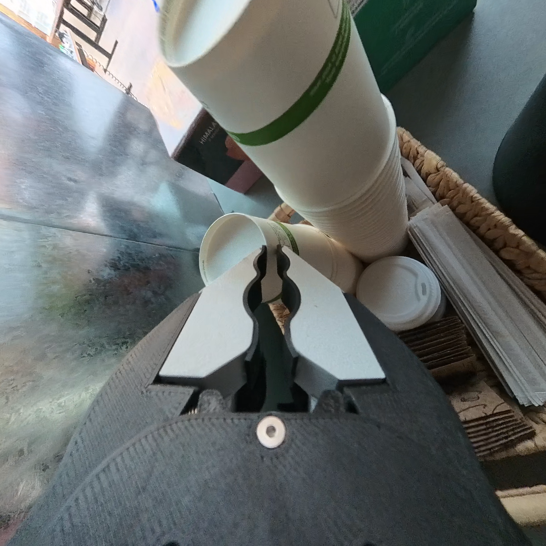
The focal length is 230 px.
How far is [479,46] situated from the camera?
0.312m

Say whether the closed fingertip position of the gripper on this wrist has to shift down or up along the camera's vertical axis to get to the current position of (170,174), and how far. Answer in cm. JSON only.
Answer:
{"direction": "up", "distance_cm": 26.4}

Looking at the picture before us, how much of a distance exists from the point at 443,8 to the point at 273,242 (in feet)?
1.364

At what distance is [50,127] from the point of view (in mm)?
431

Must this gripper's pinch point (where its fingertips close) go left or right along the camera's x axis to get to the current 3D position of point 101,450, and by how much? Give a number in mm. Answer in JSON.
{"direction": "left", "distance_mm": 37}

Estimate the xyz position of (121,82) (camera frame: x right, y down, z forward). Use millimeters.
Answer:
(-2426, -3066, 3677)

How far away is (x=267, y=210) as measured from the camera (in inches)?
20.08

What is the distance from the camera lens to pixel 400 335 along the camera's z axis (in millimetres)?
279

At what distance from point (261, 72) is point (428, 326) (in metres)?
0.296

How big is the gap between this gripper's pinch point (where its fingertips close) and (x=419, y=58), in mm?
428

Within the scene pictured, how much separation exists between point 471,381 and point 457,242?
0.547ft

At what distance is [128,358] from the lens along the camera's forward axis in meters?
0.069

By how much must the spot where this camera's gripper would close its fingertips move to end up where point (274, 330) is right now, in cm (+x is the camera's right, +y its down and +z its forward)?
(0.3, 11.9, 25.7)

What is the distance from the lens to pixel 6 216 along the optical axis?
285mm

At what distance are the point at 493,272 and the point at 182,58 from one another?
31.2 cm

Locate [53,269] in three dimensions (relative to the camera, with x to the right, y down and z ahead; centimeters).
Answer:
(-27.7, -0.4, 28.9)

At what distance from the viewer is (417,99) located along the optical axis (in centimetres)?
35.1

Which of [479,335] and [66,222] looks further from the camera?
[66,222]

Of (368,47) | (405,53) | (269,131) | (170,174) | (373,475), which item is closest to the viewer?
(373,475)

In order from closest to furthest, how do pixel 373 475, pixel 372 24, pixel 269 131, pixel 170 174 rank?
pixel 373 475 < pixel 269 131 < pixel 372 24 < pixel 170 174

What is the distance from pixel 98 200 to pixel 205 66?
0.448 metres

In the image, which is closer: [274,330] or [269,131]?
[269,131]

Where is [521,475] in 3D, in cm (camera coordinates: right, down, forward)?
(28.3, 23.1, 26.0)

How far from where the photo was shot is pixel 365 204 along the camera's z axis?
15.9 centimetres

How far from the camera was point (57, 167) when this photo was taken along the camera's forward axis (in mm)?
388

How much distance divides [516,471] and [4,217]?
67.9 cm

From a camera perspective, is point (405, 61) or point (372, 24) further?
point (405, 61)
